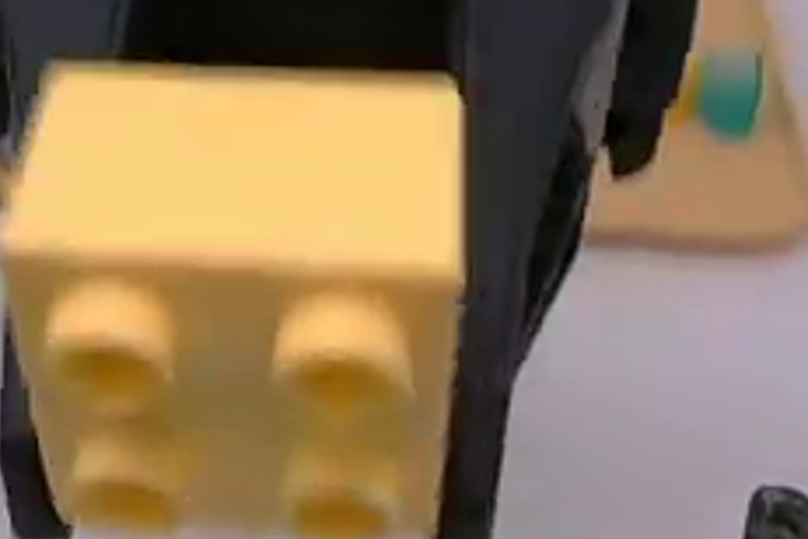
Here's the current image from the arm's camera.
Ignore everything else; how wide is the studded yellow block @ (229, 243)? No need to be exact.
3 centimetres
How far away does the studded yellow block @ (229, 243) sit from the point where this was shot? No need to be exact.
9 centimetres
